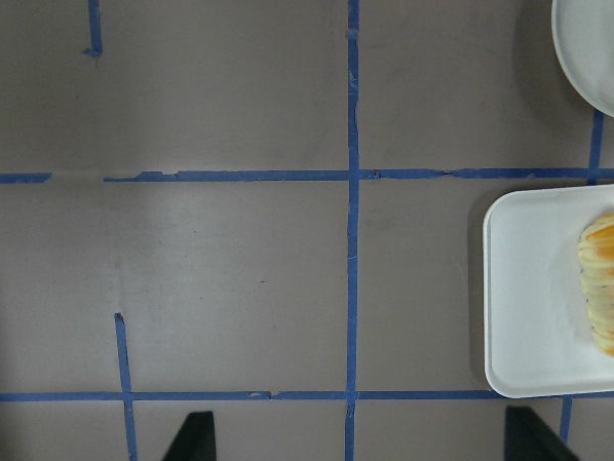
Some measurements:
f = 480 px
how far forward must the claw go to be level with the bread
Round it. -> About 0.29 metres, forward only.
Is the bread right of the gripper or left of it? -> Right, I think.
